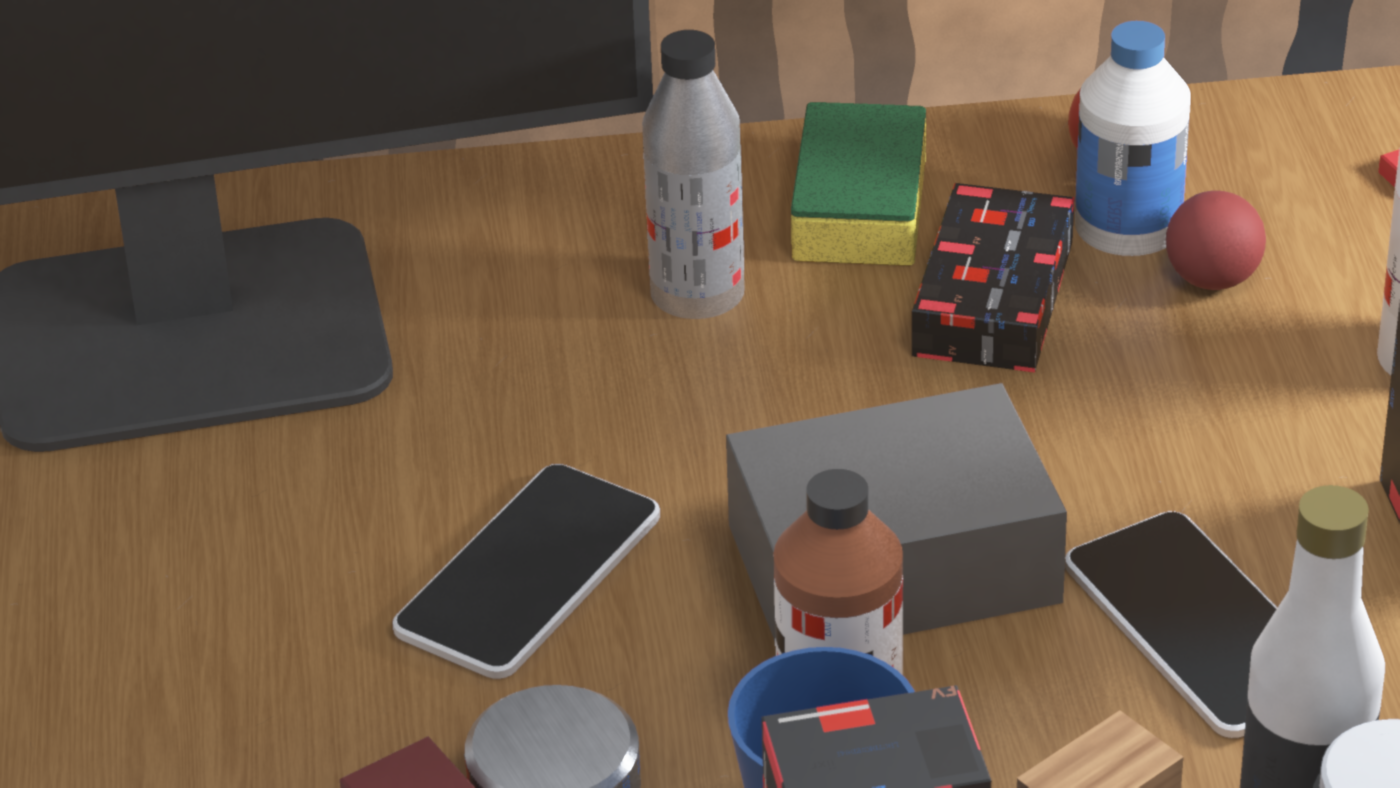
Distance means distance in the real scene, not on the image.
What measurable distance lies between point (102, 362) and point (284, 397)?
0.366 ft

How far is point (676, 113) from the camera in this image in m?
2.02

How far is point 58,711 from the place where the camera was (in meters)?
1.87

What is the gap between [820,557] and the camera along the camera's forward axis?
1775 millimetres

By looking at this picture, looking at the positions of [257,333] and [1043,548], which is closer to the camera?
[1043,548]

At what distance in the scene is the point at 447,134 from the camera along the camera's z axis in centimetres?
204.8

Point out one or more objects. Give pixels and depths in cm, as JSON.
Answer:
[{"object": "sponge", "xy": [859, 183], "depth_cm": 213.3}, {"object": "bottle", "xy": [839, 574], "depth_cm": 177.4}]

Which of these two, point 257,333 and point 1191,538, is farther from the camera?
point 257,333

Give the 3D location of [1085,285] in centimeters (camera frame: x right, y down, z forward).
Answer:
(22.2, -6.2, 211.4)

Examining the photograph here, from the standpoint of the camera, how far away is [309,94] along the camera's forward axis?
2012mm

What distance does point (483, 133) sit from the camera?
2.05 metres

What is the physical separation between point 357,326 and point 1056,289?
0.40 meters

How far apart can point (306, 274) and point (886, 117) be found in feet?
1.17

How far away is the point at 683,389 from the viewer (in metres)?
2.05

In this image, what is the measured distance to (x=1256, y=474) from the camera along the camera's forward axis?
6.500 feet

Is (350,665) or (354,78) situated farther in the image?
(354,78)

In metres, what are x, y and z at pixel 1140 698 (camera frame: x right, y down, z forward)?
(0.222, 0.153, 1.850)

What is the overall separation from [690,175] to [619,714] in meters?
0.36
